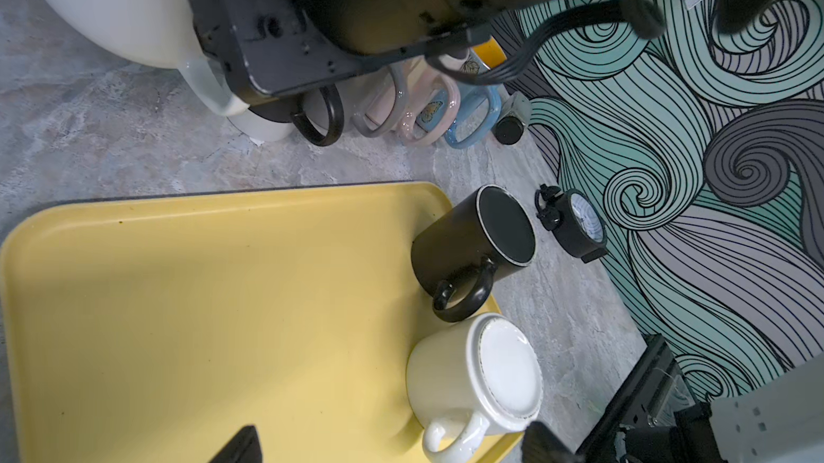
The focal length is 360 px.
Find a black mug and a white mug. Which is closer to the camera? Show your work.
Black mug: pixel (478, 244), depth ~ 30.9 cm
White mug: pixel (474, 379), depth ~ 25.4 cm
Depths: 25.4 < 30.9
Closer to the camera: white mug
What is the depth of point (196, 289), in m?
0.25
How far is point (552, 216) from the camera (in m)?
0.58
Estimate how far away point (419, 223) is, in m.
0.40
